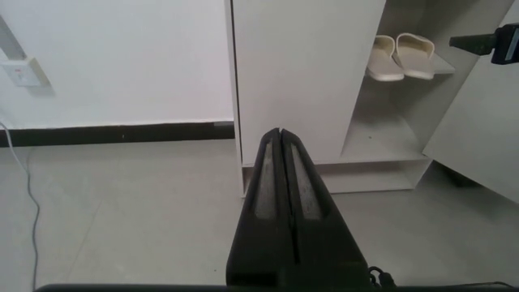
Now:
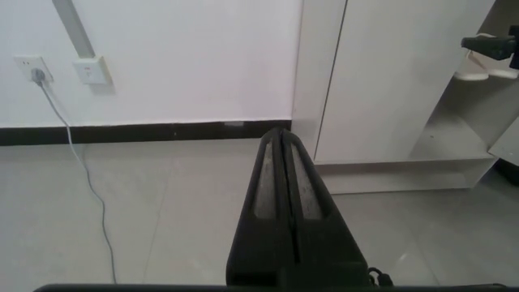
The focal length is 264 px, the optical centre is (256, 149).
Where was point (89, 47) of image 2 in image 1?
[18, 48]
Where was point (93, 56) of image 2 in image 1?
[24, 57]
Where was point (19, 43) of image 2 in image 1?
out of view
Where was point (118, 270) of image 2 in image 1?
[40, 273]
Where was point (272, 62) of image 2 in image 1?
[207, 64]
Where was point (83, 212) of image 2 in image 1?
[15, 215]
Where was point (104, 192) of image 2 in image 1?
[41, 195]
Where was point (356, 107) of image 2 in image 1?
[268, 108]
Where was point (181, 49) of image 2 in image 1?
[112, 52]
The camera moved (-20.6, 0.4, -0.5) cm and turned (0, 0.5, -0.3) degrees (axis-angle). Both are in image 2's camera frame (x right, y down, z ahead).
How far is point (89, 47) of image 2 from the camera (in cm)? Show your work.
Match in image 1: (18, 48)
Lens distortion: small
With the camera's turn undone = (18, 48) rotated by (0, -0.5, 0.3) degrees = (14, 46)
Disparity in x = 14 − 89 = -75 px
Pixels from centre = 14 − 256 = -242 px
Depth = (focal length × move right − pixels from centre × move ahead) ÷ disparity = (264 × (-20.6) − (-242) × (-0.5)) ÷ (-75) = (-5438.4 − 121) ÷ (-75) = -5559.4 ÷ (-75) = 74.1 cm
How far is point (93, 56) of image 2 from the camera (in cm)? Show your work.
Match in image 1: (24, 57)
Lens distortion: small
With the camera's turn undone = (24, 57) rotated by (0, -0.5, 0.3) degrees = (20, 55)
Disparity in x = 20 − 93 = -73 px
Pixels from centre = 20 − 256 = -236 px
Depth = (focal length × move right − pixels from centre × move ahead) ÷ disparity = (264 × (-20.6) − (-236) × (-0.5)) ÷ (-73) = (-5438.4 − 118) ÷ (-73) = -5556.4 ÷ (-73) = 76.1 cm
